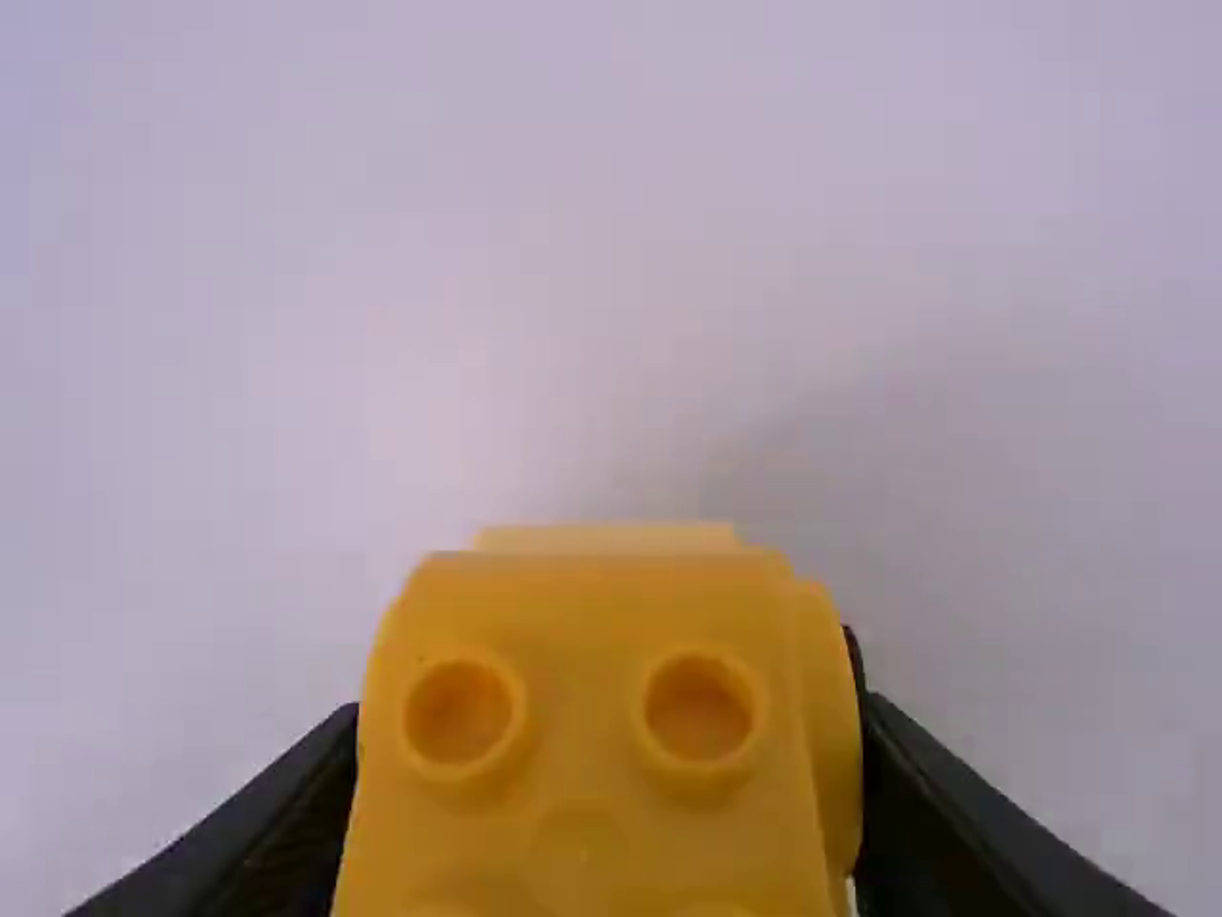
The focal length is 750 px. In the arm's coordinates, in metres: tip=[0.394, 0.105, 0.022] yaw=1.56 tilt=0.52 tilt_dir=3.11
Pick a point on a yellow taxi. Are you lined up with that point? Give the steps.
Yellow taxi: pixel (573, 851)
Going straight down, the gripper lands at: (618, 741)
Offset right in the picture ~ -0.004 m
Offset up in the picture ~ 0.001 m
Picture right, in the arm's axes = (cos(yaw), sin(yaw)) = (cos(1.56), sin(1.56)) = (0.011, 1.000)
Picture up, in the arm's axes = (-sin(yaw), cos(yaw)) = (-1.000, 0.011)
Move = offset right * picture right + offset up * picture up = -0.004 * (0.011, 1.000) + 0.001 * (-1.000, 0.011) = (-0.001, -0.004) m
Goal = tip + move = (0.394, 0.105) + (-0.001, -0.004) = (0.393, 0.101) m
Distance to move = sqrt((-0.001)**2 + (-0.004)**2) = 0.004 m
Lined up (within 0.02 m)? 0.004 < 0.02, so yes
